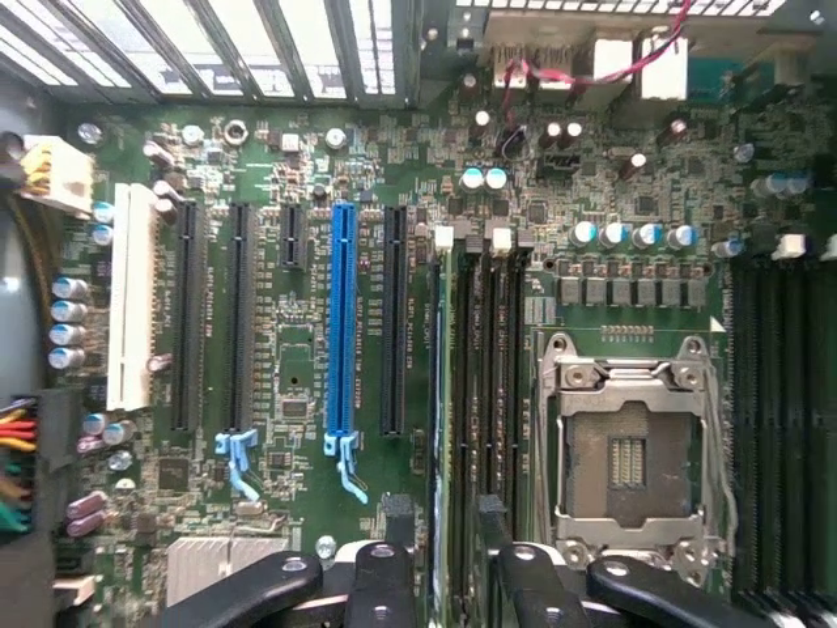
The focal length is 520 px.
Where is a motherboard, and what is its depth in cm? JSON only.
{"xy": [358, 319], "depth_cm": 21.0}
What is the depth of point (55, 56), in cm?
17.8
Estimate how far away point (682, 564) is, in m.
0.205
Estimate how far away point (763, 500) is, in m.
0.209
